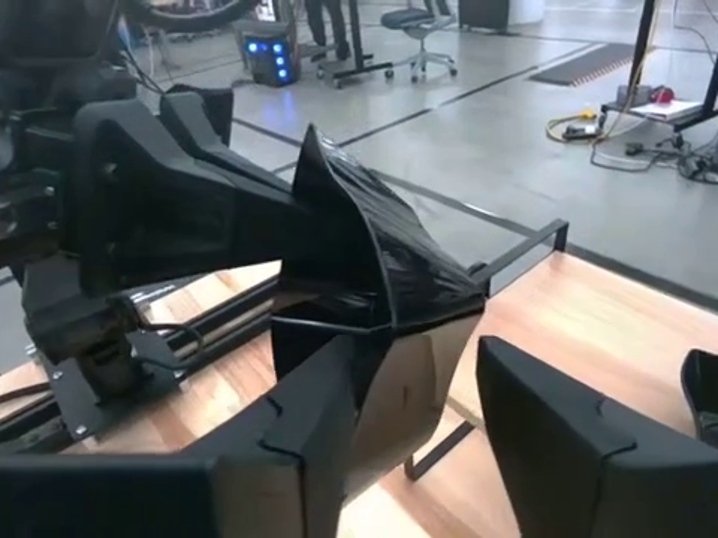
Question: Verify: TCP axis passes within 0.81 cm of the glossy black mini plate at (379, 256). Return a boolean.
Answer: false

